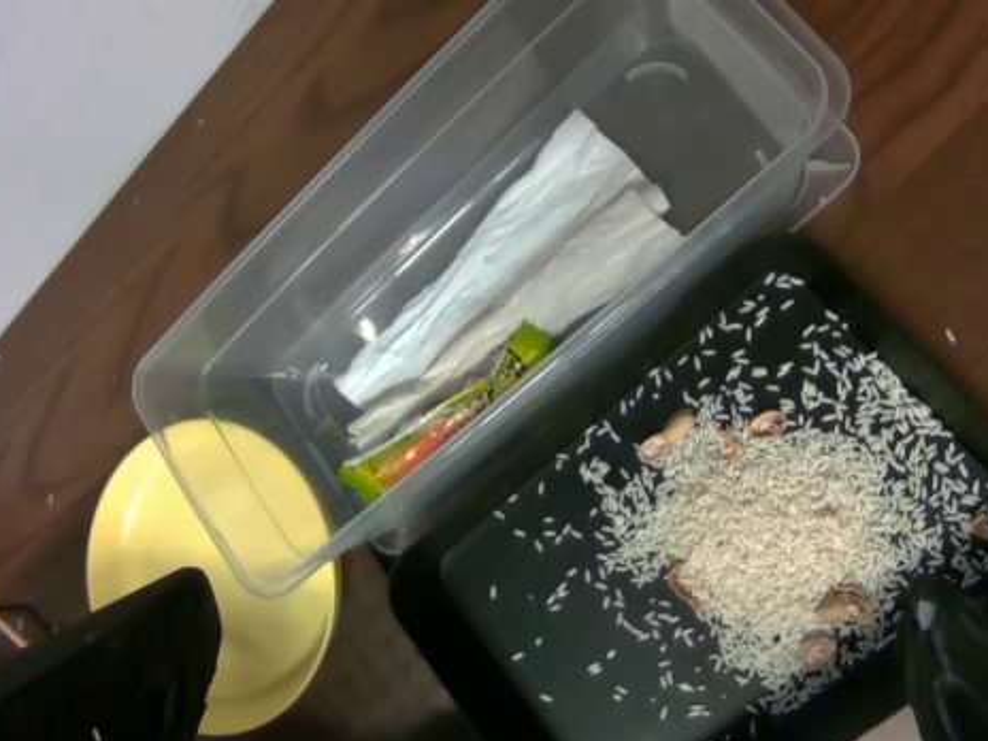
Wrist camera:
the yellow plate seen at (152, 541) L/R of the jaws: Left.
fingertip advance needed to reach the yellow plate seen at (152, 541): 29 centimetres.
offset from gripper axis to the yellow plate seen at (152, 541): Left 26 centimetres and down 21 centimetres.
